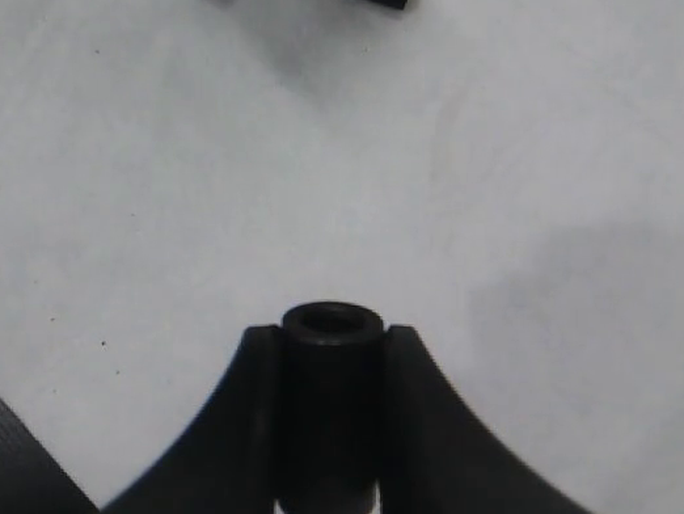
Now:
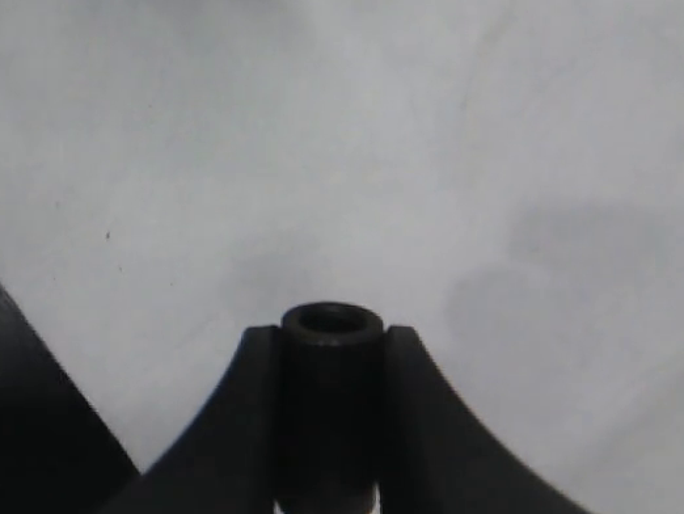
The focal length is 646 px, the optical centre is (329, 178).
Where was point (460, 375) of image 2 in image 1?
hidden
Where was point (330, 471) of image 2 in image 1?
moved
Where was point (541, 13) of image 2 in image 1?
[491, 83]
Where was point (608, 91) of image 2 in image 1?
[565, 146]
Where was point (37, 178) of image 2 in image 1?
[37, 300]
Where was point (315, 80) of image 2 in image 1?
[288, 172]
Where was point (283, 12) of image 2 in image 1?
[252, 114]
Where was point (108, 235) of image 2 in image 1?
[109, 345]
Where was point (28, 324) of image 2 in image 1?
[40, 443]
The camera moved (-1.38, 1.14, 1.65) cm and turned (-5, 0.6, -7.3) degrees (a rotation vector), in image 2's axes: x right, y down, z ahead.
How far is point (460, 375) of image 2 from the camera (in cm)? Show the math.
Same point in image 1: hidden, so can't triangulate
Depth by eye ≈ 28.6 cm
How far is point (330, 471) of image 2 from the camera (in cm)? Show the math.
Same point in image 1: it moved, so can't triangulate
Depth by eye ≈ 10.5 cm
